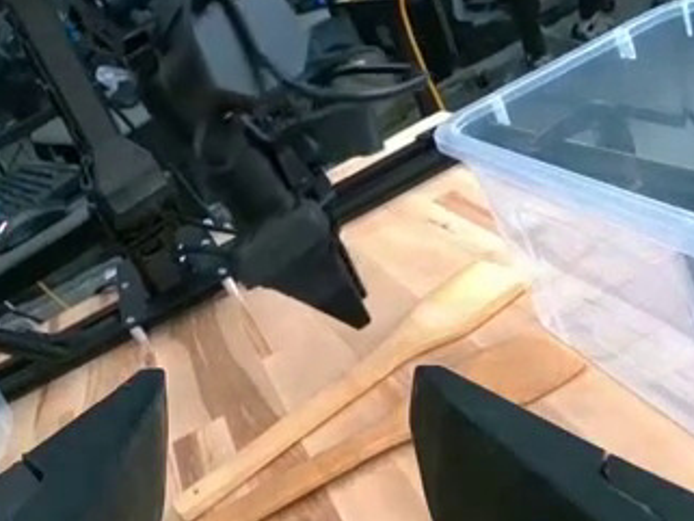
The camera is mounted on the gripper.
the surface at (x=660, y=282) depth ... 31 centimeters
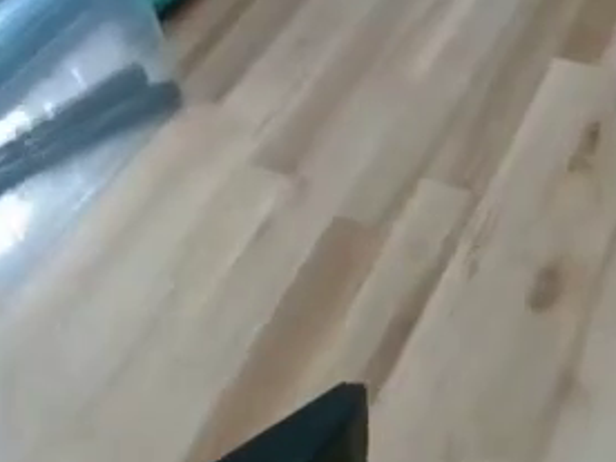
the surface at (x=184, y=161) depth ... 56 centimeters
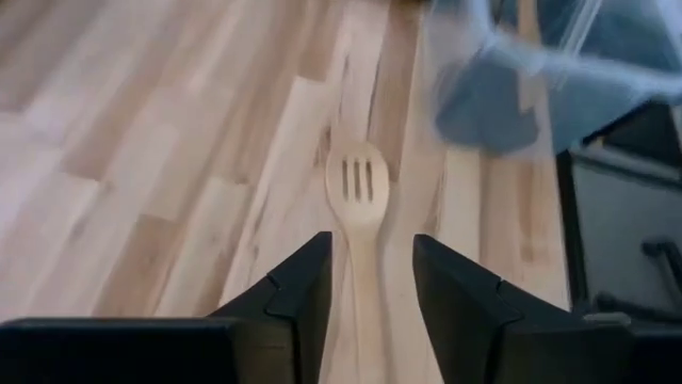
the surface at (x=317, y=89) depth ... 39 centimeters
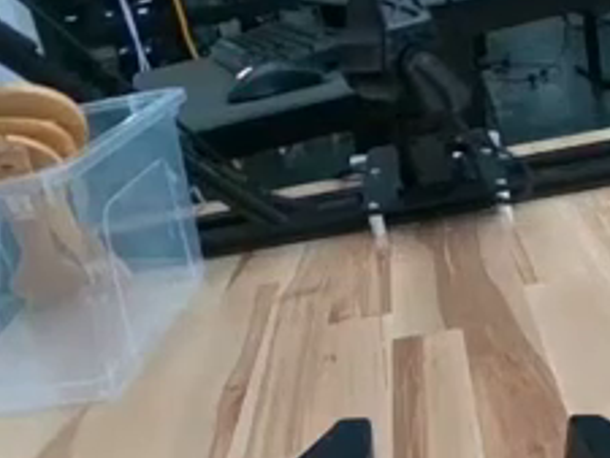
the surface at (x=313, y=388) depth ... 51 centimeters
